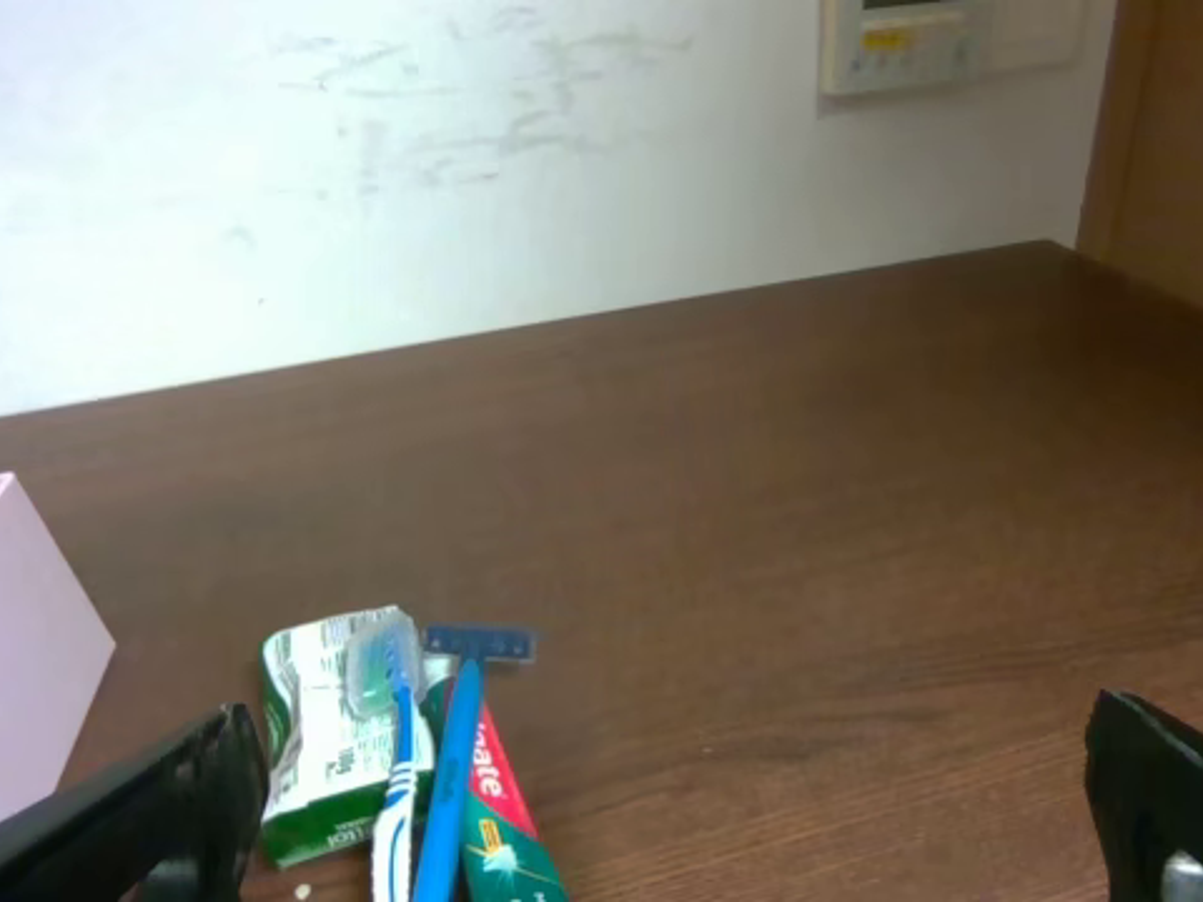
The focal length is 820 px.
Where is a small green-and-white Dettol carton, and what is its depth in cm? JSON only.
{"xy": [327, 747], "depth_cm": 26.7}
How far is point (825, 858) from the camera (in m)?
0.256
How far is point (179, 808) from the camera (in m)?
0.079
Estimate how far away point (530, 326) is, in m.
0.621
